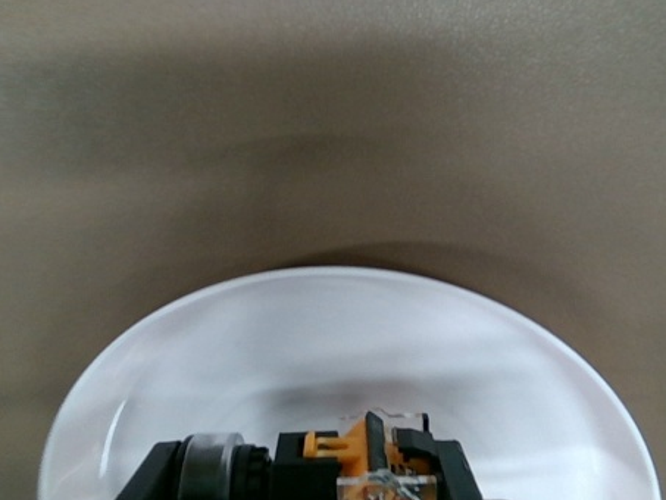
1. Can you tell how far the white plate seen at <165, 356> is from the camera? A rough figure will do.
152mm
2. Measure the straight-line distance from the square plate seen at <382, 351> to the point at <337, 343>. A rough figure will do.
square plate not found
